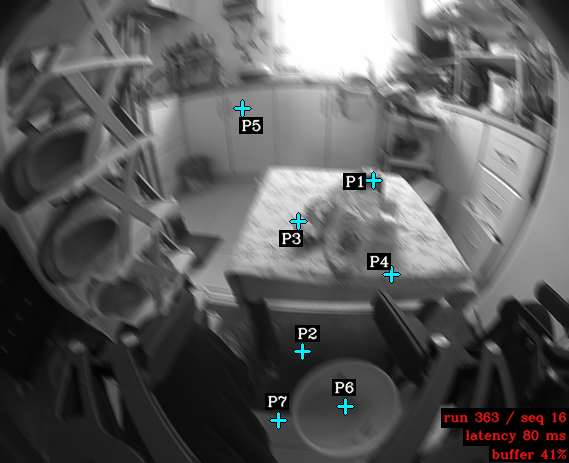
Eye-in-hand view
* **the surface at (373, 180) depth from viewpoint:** 42.9 cm.
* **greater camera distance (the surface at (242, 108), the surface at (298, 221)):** The surface at (242, 108).
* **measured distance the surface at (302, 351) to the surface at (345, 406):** 24.4 cm.
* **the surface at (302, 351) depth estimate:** 65.3 cm.
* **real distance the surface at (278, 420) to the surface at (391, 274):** 52.6 cm.
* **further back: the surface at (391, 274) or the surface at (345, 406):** The surface at (345, 406).
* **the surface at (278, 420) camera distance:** 46.1 cm.
